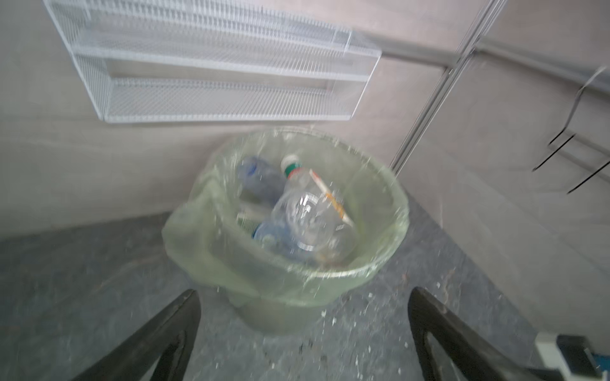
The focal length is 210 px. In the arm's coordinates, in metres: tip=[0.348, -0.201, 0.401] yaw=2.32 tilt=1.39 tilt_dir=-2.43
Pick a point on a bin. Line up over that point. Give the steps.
Bin: at (280, 292)
Spot straight below the gripper: below the image
Offset right in the image ≈ 0.001 m
Offset up in the image ≈ 0.058 m
Image right, in the arm's axes = (cos(yaw), sin(yaw)) = (cos(2.32), sin(2.32)) = (-0.681, 0.732)
Image up, in the arm's axes = (-sin(yaw), cos(yaw)) = (-0.732, -0.681)
Move = offset right × image right + offset up × image up = 0.001 × (-0.681, 0.732) + 0.058 × (-0.732, -0.681) = (-0.043, -0.039) m
Target = tip + move = (0.348, -0.201) + (-0.043, -0.039) = (0.305, -0.240) m
Length of the move = √((-0.043)² + (-0.039)²) = 0.058 m
Lined up before moving (within 0.02 m)? 0.058 ≥ 0.02, so no
